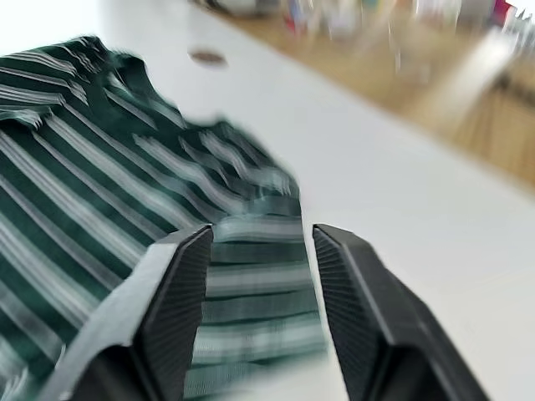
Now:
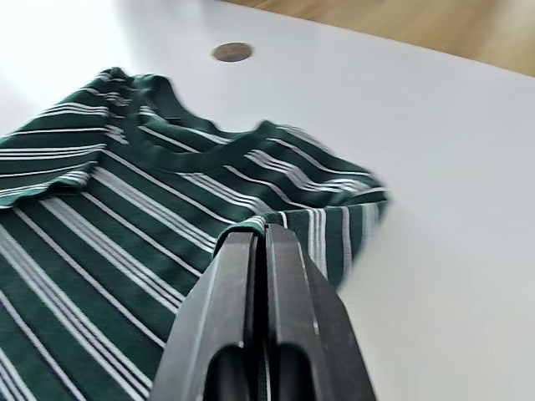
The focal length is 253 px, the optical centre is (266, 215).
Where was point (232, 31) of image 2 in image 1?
[212, 41]
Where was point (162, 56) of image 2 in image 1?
[142, 41]
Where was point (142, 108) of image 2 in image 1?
[112, 79]
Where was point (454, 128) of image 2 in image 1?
[363, 162]
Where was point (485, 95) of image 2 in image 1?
[392, 146]
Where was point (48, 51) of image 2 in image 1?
[28, 4]
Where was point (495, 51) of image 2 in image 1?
[410, 118]
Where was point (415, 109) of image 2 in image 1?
[340, 142]
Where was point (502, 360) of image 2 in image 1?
hidden
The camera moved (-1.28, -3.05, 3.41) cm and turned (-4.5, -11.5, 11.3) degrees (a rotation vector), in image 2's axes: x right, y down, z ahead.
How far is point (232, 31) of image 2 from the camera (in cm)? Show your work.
Match in image 1: (212, 41)
Lens distortion: small
With the camera's turn undone = (212, 41) rotated by (4.5, 11.5, -11.3) degrees = (226, 27)
Parallax in x = 226 - 232 = -6 px, too small to triangulate
Depth by eye: about 33.0 cm
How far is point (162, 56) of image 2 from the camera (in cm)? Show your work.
Match in image 1: (142, 41)
Lens distortion: small
With the camera's turn undone = (142, 41) rotated by (4.5, 11.5, -11.3) degrees = (164, 50)
Parallax in y = 50 - 56 = -6 px, too small to triangulate
Depth by eye: about 29.9 cm
